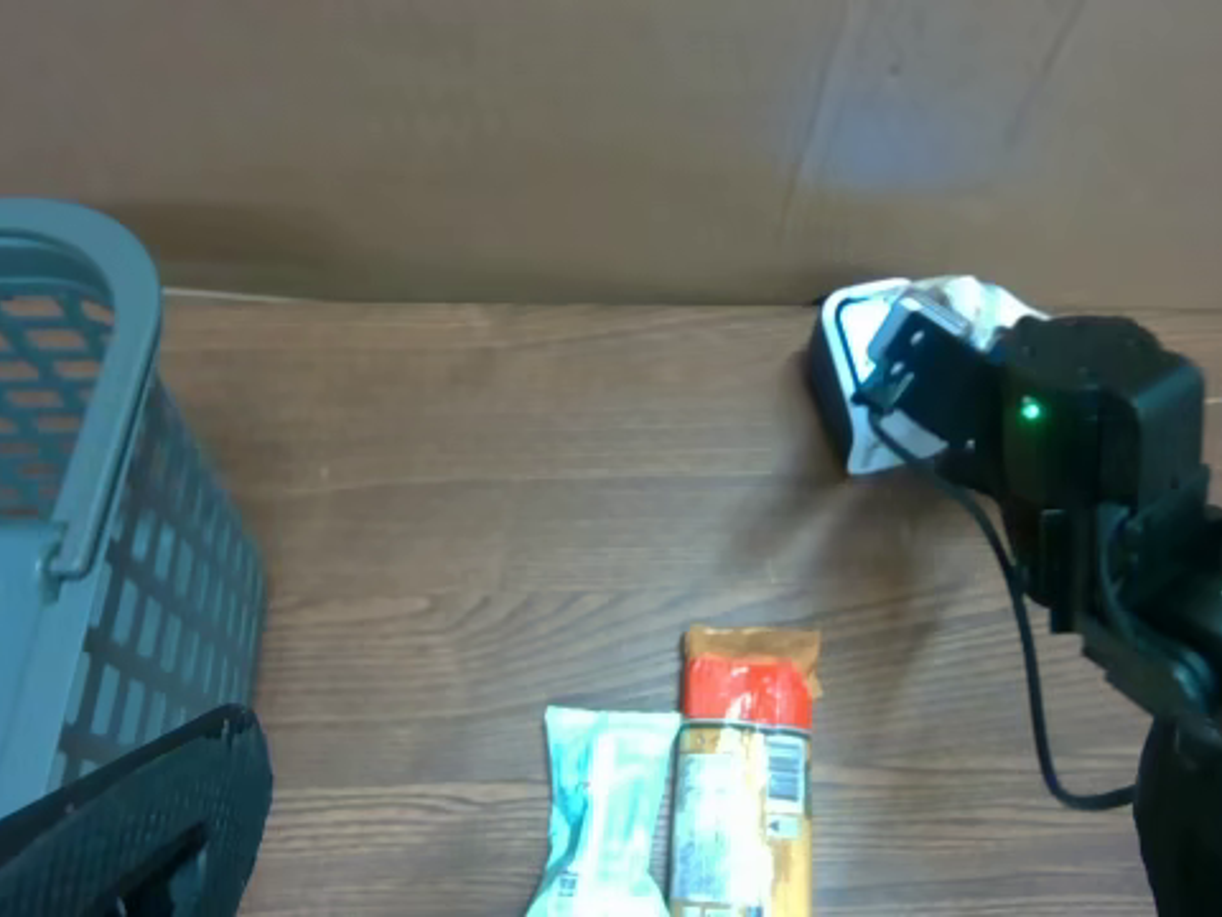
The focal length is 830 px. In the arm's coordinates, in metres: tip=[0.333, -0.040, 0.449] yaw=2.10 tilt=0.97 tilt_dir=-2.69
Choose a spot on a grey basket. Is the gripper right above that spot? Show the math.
Grey basket: at (70, 584)
Spot straight below the gripper: (604, 890)
Offset right in the image ≈ -0.205 m
Offset up in the image ≈ 0.089 m
Image right, in the arm's axes = (cos(yaw), sin(yaw)) = (cos(2.10), sin(2.10)) = (-0.505, 0.863)
Image up, in the arm's axes = (-sin(yaw), cos(yaw)) = (-0.863, -0.505)
Move = offset right × image right + offset up × image up = -0.205 × (-0.505, 0.863) + 0.089 × (-0.863, -0.505) = (0.027, -0.222) m
Target = tip + move = (0.333, -0.040) + (0.027, -0.222) = (0.360, -0.262) m
Length of the move = √(0.027² + (-0.222)²) = 0.224 m
Lined up (within 0.02 m)? 0.224 ≥ 0.02, so no
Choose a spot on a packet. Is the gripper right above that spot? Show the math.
Packet: at (744, 806)
Spot straight below the gripper: (604, 890)
Offset right in the image ≈ 0.081 m
Offset up in the image ≈ 0.045 m
Image right, in the arm's axes = (cos(yaw), sin(yaw)) = (cos(2.10), sin(2.10)) = (-0.505, 0.863)
Image up, in the arm's axes = (-sin(yaw), cos(yaw)) = (-0.863, -0.505)
Move = offset right × image right + offset up × image up = 0.081 × (-0.505, 0.863) + 0.045 × (-0.863, -0.505) = (-0.080, 0.047) m
Target = tip + move = (0.333, -0.040) + (-0.080, 0.047) = (0.253, 0.007) m
Length of the move = √((-0.080)² + 0.047²) = 0.093 m
Lined up (within 0.02 m)? 0.093 ≥ 0.02, so no
